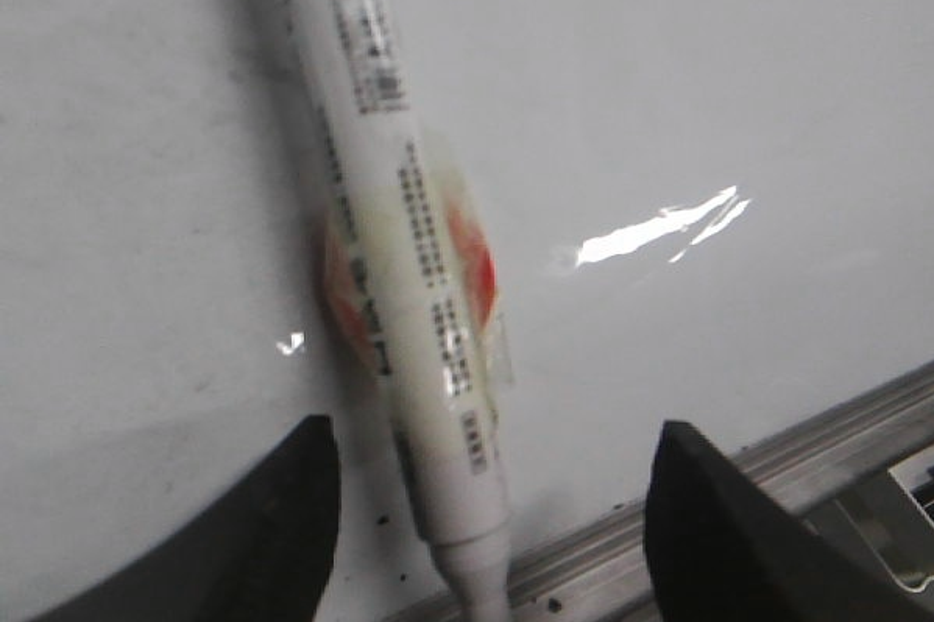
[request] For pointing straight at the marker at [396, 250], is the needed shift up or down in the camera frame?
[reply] up
